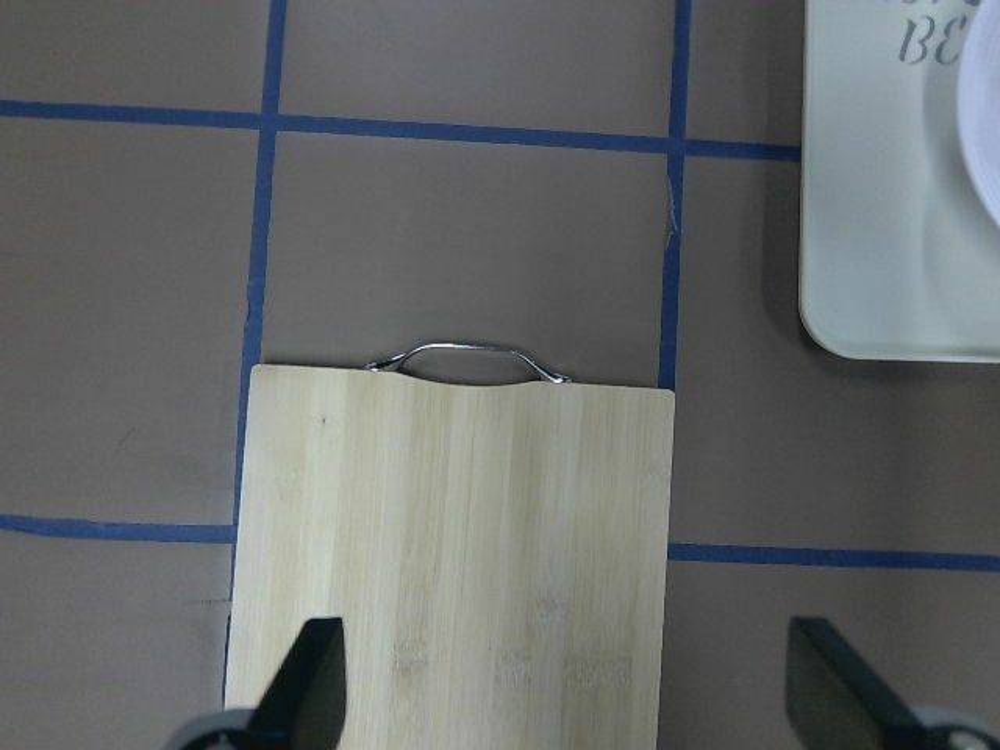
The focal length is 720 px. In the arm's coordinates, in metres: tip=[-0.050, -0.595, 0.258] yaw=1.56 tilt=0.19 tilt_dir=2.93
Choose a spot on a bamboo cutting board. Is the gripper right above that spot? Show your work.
Bamboo cutting board: at (477, 527)
Where the gripper would land: (514, 513)
Gap right in the picture ≈ -0.021 m
Gap up in the picture ≈ -0.007 m
Picture right, in the arm's axes = (cos(yaw), sin(yaw)) = (cos(1.56), sin(1.56)) = (0.011, 1.000)
Picture up, in the arm's axes = (-sin(yaw), cos(yaw)) = (-1.000, 0.011)
Move = gap right × picture right + gap up × picture up = -0.021 × (0.011, 1.000) + (-0.007) × (-1.000, 0.011) = (0.007, -0.021) m
New position = tip + move = (-0.050, -0.595) + (0.007, -0.021) = (-0.043, -0.616) m
Length of the move = √(0.007² + (-0.021)²) = 0.022 m
Lined up (within 0.02 m)? 0.022 ≥ 0.02, so no
